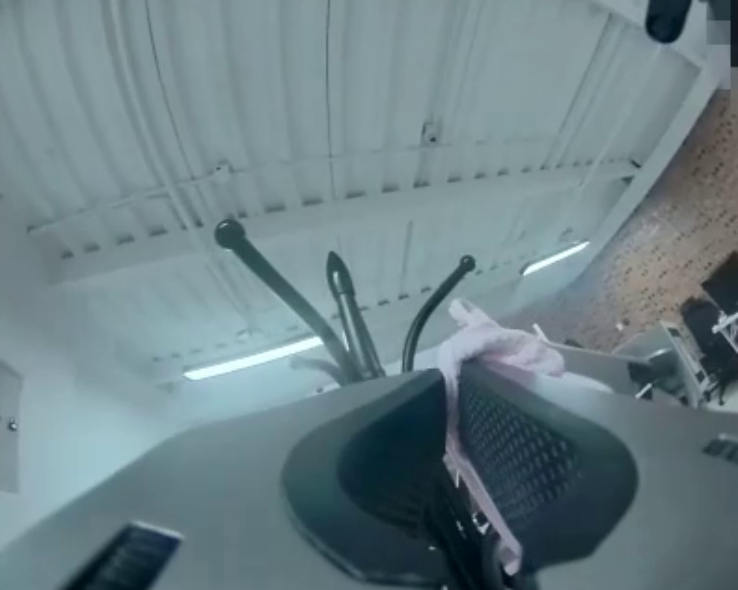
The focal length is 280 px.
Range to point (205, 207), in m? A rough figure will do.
1.5 metres
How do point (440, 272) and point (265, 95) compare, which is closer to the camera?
point (265, 95)
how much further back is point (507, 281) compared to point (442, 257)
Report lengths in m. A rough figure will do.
0.7 metres
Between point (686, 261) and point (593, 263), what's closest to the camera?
point (686, 261)
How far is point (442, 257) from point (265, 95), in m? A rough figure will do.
2.0 metres
